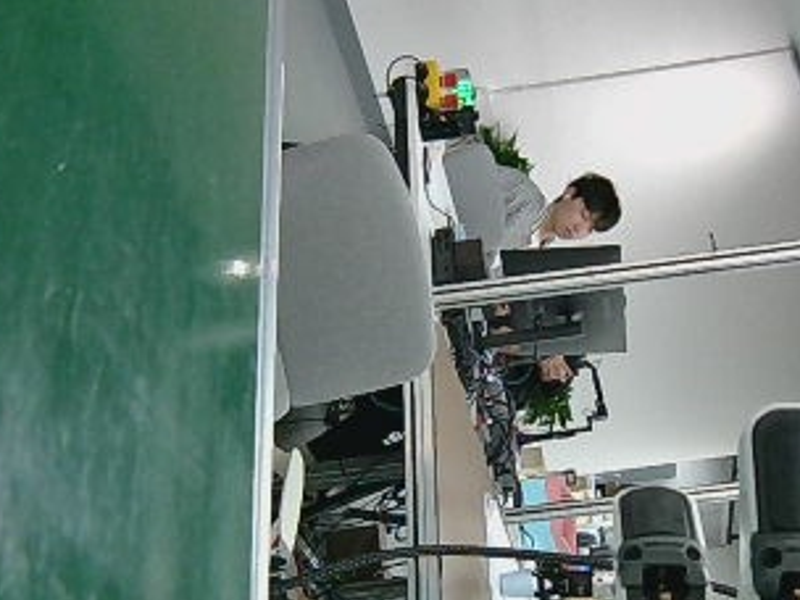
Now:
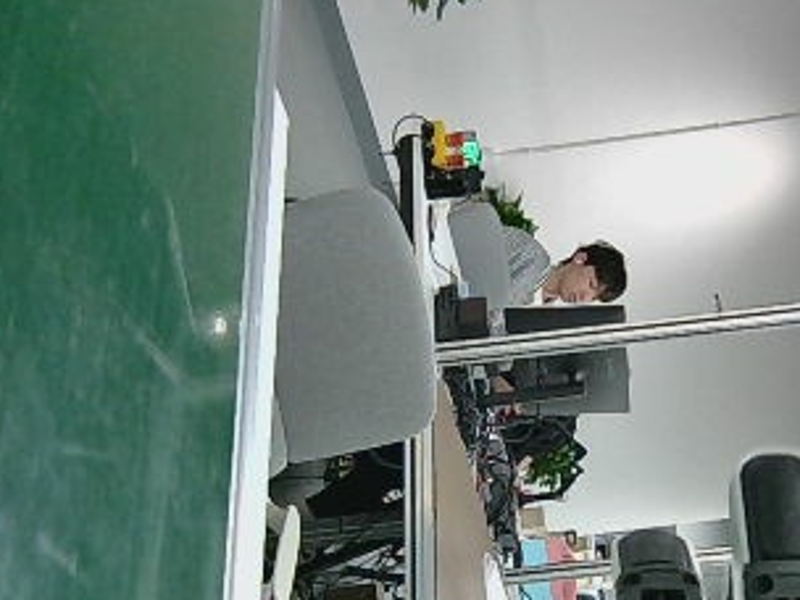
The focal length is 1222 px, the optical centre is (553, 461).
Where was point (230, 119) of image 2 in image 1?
[242, 96]
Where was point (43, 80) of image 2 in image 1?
[87, 83]
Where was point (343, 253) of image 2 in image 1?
[340, 200]
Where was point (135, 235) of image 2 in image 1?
[167, 214]
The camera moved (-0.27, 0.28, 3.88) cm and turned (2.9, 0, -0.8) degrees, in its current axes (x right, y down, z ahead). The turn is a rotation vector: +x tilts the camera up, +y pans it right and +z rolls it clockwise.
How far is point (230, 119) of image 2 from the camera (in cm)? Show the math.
Same point in image 1: (242, 96)
Lens distortion: small
With the camera's turn undone = (242, 96) rotated by (-2.9, 0, 0.8) degrees = (251, 158)
Parallax in y = 158 − 119 = 39 px
Pixels from centre = 158 − 461 = -303 px
Depth = (focal length × move down − pixels from centre × move ahead) / parallax = (1222 × 0.28 − (-303) × 3.88) / 39 = (342.16 − (-1175.64)) / 39 = 1517.8 / 39 = 38.9 cm
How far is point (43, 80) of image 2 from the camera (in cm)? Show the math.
Same point in image 1: (87, 83)
Lens distortion: small
With the camera's turn undone = (87, 83) rotated by (-2.9, 0, 0.8) degrees = (98, 143)
Parallax in y = 143 − 80 = 63 px
Pixels from centre = 143 − 461 = -318 px
Depth = (focal length × move down − pixels from centre × move ahead) / parallax = (1222 × 0.28 − (-318) × 3.88) / 63 = (342.16 − (-1233.84)) / 63 = 1576 / 63 = 25.0 cm
